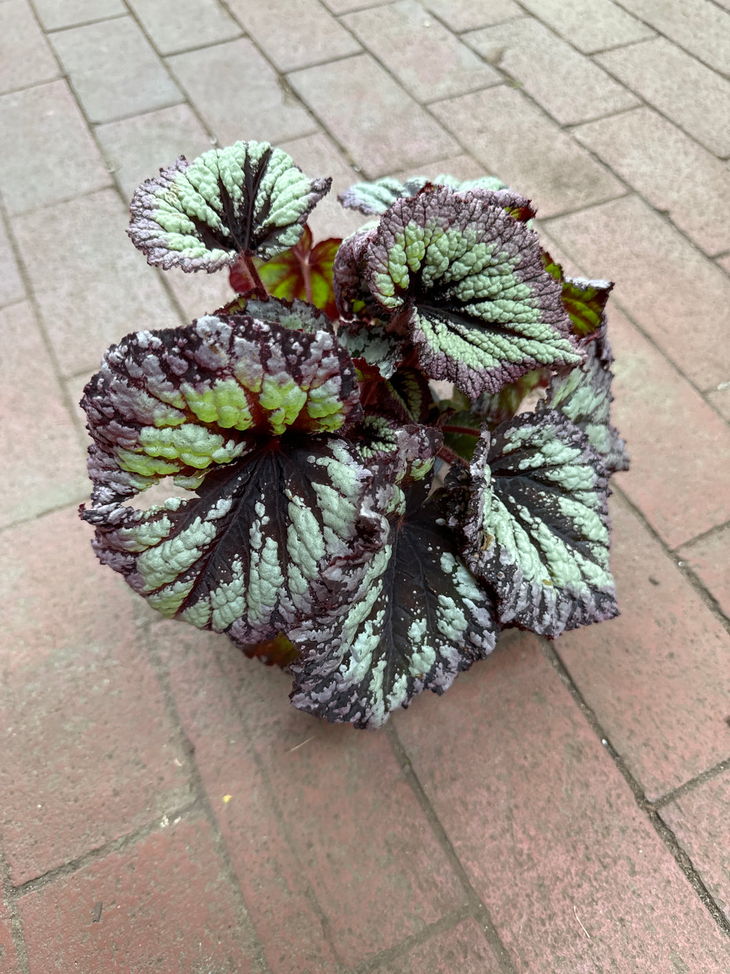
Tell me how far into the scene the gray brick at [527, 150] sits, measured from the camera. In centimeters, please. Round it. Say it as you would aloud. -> Eighty-four centimetres
